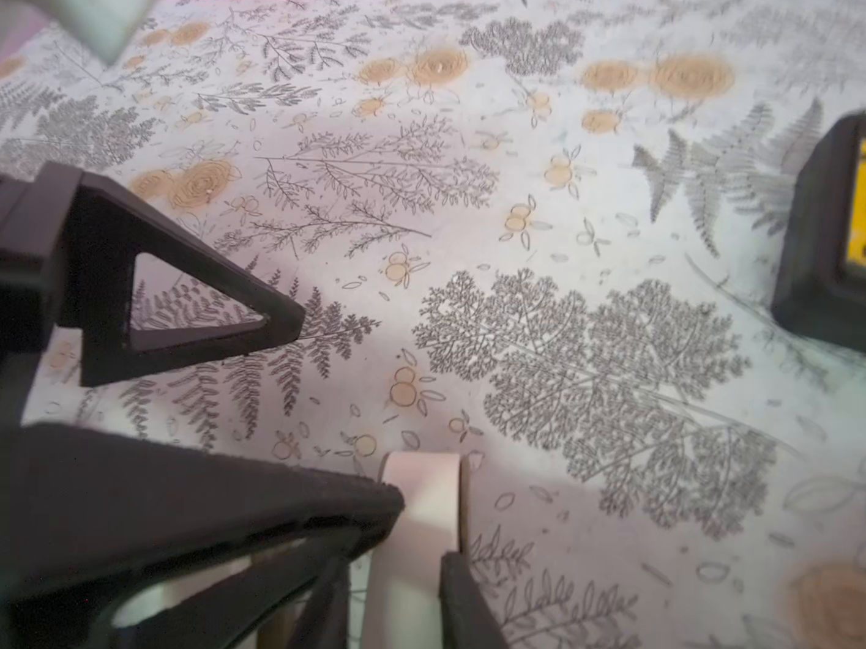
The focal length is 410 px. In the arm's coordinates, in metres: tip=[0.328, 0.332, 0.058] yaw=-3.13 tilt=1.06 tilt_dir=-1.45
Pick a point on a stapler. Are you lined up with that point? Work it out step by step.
Stapler: pixel (418, 502)
Spot straight below the gripper: (395, 582)
Gap right in the picture ≈ 0.006 m
Gap up in the picture ≈ 0.018 m
Picture right, in the arm's axes = (cos(yaw), sin(yaw)) = (cos(-3.13), sin(-3.13)) = (-1.000, -0.012)
Picture up, in the arm's axes = (-sin(yaw), cos(yaw)) = (0.012, -1.000)
Move = gap right × picture right + gap up × picture up = 0.006 × (-1.000, -0.012) + 0.018 × (0.012, -1.000) = (-0.006, -0.018) m
Target = tip + move = (0.328, 0.332) + (-0.006, -0.018) = (0.322, 0.314) m
Distance to move = √((-0.006)² + (-0.018)²) = 0.019 m
Lined up (within 0.02 m)? 0.019 < 0.02, so yes
